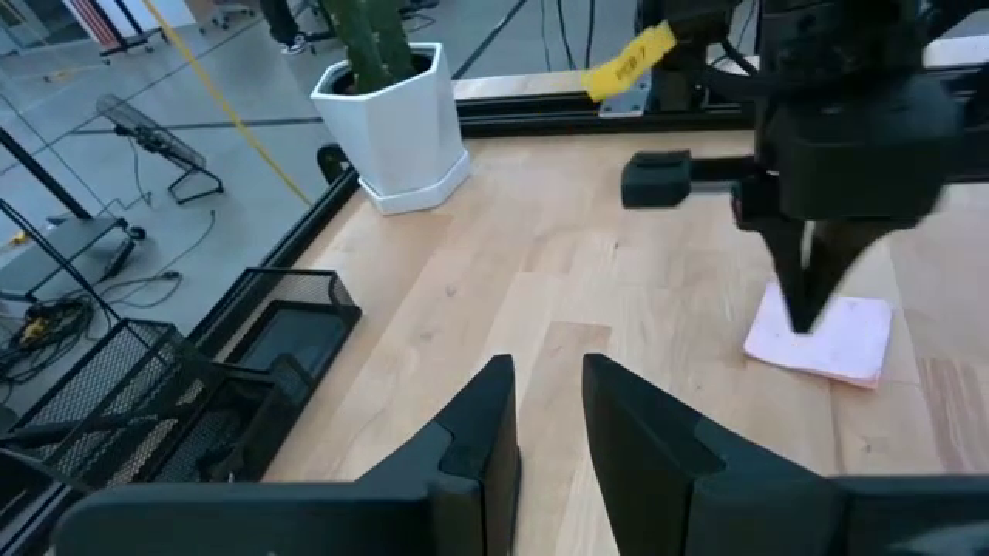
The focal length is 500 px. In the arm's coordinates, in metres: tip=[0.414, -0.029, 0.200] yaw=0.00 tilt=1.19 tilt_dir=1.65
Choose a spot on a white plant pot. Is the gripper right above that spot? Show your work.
White plant pot: pixel (393, 124)
Going straight down, the gripper lands: below the picture
Gap right in the picture ≈ -0.134 m
Gap up in the picture ≈ 0.389 m
Picture right, in the arm's axes = (cos(yaw), sin(yaw)) = (cos(0.00), sin(0.00)) = (1.000, 0.000)
Picture up, in the arm's axes = (-sin(yaw), cos(yaw)) = (0.000, 1.000)
Move = gap right × picture right + gap up × picture up = -0.134 × (1.000, 0.000) + 0.389 × (0.000, 1.000) = (-0.134, 0.389) m
Goal = tip + move = (0.414, -0.029) + (-0.134, 0.389) = (0.280, 0.360) m
Length of the move = √((-0.134)² + 0.389²) = 0.411 m
Lined up (within 0.02 m)? 0.411 ≥ 0.02, so no
